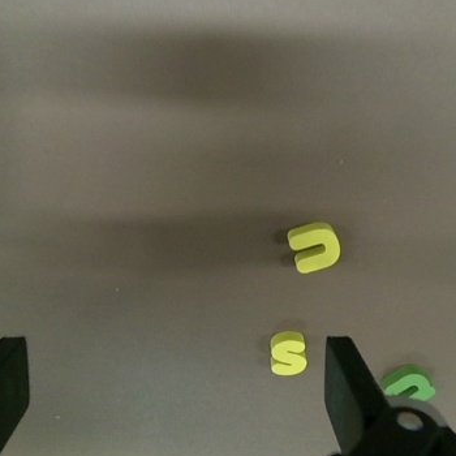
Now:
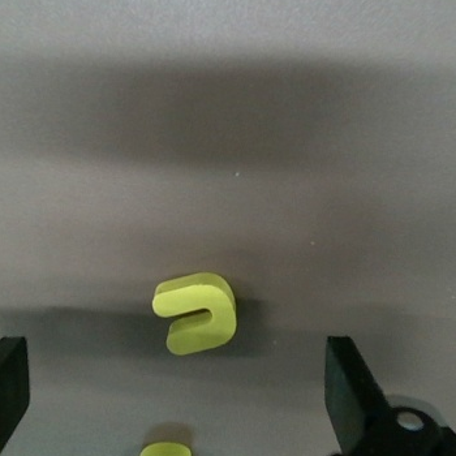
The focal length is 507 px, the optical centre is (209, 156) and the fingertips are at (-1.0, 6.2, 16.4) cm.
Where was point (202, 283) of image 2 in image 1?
[318, 228]
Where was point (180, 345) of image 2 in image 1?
[305, 267]
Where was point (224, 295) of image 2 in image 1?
[332, 234]
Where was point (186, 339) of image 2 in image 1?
[309, 263]
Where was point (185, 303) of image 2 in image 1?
[309, 241]
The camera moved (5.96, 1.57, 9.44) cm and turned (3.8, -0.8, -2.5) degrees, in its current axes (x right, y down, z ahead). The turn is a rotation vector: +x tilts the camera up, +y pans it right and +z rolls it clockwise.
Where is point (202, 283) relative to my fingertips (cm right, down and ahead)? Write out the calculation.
Match in image 1: (318, 228)
Lens distortion: small
Corrected for the turn = (318, 228) rotated by (-3.8, 0.8, 2.5) degrees = (323, 268)
Shift in x = 323 - 202 = 121 px
Pixels from centre = 323 - 209 = 114 px
Depth = (focal length * move right - pixels from centre * move ahead) / shift = (507 * 5.96 - 114 * 9.44) / 121 = (3021.72 - 1076.16) / 121 = 1945.56 / 121 = 16.1 cm
Right of the camera = (x - centre x) * depth / focal length = (202 - 209) * 16.1 / 507 = -0.2 cm
Down from the camera = (y - centre y) * depth / focal length = (283 - 156) * 16.1 / 507 = 4.0 cm
Offset = (right, down, depth) - fingertips = (-0.2, 4.0, 16.1) - (-1.0, 6.2, 16.4) = (0.8, -2.2, -0.3) cm
Between the fingers? no
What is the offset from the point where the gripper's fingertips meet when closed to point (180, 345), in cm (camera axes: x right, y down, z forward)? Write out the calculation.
Match in image 1: (305, 267)
Lens distortion: small
Corrected for the turn = (305, 267) rotated by (-3.8, 0.8, 2.5) degrees = (308, 308)
Shift in x = 308 - 180 = 128 px
Pixels from centre = 308 - 209 = 99 px
Depth = (focal length * move right - pixels from centre * move ahead) / shift = (507 * 5.96 - 99 * 9.44) / 128 = (3021.72 - 934.56) / 128 = 2087.16 / 128 = 16.3 cm
Right of the camera = (x - centre x) * depth / focal length = (180 - 209) * 16.3 / 507 = -0.9 cm
Down from the camera = (y - centre y) * depth / focal length = (345 - 156) * 16.3 / 507 = 6.1 cm
Offset = (right, down, depth) - fingertips = (-0.9, 6.1, 16.3) - (-1.0, 6.2, 16.4) = (0.1, -0.1, -0.1) cm
Between the fingers? yes
